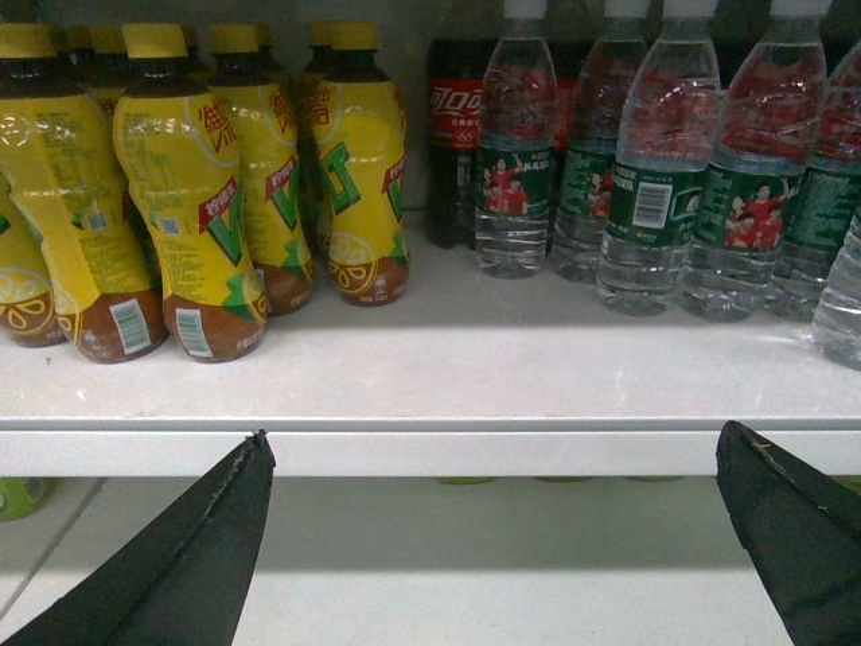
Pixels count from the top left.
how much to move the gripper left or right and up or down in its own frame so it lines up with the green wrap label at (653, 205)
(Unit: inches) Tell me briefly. Go 5.6 in right and 1.7 in down.
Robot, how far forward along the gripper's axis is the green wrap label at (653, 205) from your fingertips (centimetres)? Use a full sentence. The along-axis distance from the fingertips to the green wrap label at (653, 205) works out to 30.3 cm.
